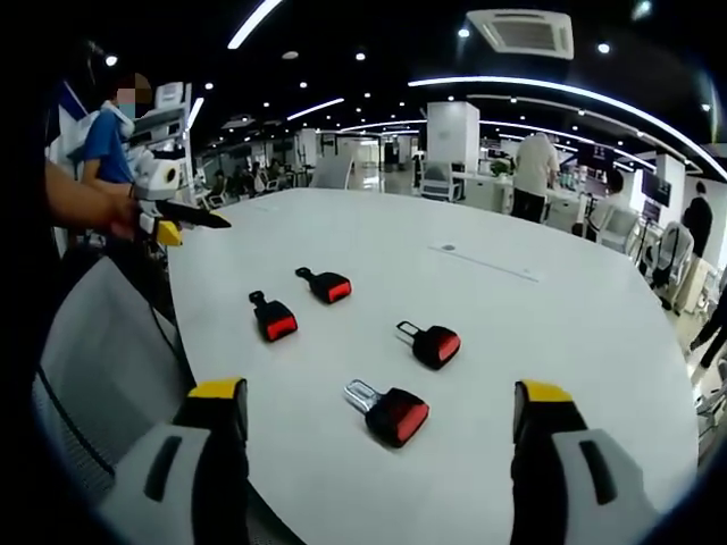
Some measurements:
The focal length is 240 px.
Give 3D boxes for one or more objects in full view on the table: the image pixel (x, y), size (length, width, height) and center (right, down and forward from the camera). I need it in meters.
- black red seatbelt buckle: [395, 416], [0.090, 0.047, 0.029], [0.014, 0.132, 0.208] m
- black red seatbelt buckle: [435, 346], [0.098, 0.047, 0.029], [0.073, 0.085, 0.294] m

